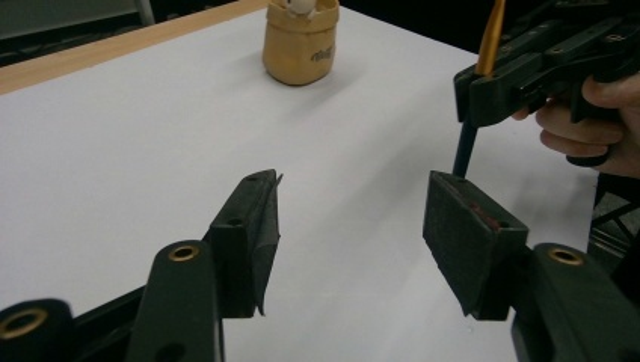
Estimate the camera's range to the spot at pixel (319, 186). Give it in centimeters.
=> About 27.3 centimeters.
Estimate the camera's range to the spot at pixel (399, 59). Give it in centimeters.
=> About 44.6 centimeters.
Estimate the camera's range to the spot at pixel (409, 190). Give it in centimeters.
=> About 27.9 centimeters.
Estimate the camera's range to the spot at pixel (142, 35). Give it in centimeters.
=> About 47.5 centimeters.
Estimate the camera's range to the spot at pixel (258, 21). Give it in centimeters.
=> About 49.3 centimeters.
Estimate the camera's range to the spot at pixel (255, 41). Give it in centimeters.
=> About 44.7 centimeters.
